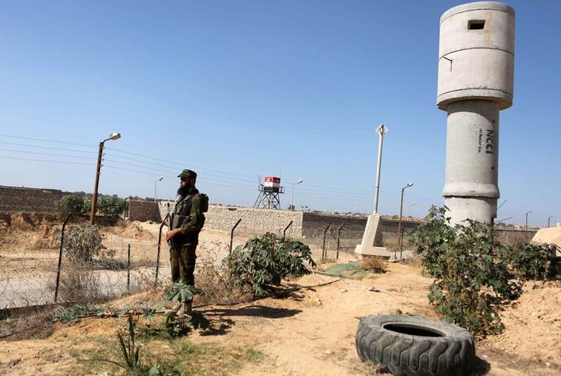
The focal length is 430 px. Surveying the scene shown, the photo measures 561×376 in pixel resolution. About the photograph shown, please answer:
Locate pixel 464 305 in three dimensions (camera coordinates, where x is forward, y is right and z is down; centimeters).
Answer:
(693, 292, 188)

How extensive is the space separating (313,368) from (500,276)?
4184 millimetres

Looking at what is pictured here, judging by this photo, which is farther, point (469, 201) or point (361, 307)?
point (469, 201)

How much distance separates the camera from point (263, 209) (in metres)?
30.7

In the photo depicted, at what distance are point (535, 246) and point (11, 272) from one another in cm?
1349

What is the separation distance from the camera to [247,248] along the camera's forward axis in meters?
8.94

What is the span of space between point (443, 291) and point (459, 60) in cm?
656

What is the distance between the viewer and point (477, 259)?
751 centimetres

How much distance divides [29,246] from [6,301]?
10990 millimetres

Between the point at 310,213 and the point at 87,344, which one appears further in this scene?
the point at 310,213

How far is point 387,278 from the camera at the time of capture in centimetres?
1072

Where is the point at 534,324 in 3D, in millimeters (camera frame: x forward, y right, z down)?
(6283, 3646, 1959)

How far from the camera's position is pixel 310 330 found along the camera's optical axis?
257 inches

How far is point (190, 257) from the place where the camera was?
6.27 metres

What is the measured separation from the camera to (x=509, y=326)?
6.43 meters

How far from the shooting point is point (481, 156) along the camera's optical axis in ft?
38.3

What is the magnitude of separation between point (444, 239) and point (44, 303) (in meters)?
7.41

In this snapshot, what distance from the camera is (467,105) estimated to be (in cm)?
1199

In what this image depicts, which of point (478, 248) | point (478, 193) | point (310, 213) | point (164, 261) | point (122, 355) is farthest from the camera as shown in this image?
point (310, 213)

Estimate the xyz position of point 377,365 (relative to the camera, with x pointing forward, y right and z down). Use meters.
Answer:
(4.89, 1.09, 2.01)

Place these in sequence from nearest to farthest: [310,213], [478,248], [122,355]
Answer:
[122,355], [478,248], [310,213]

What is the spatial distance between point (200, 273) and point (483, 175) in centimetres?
790

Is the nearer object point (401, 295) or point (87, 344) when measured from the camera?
point (87, 344)
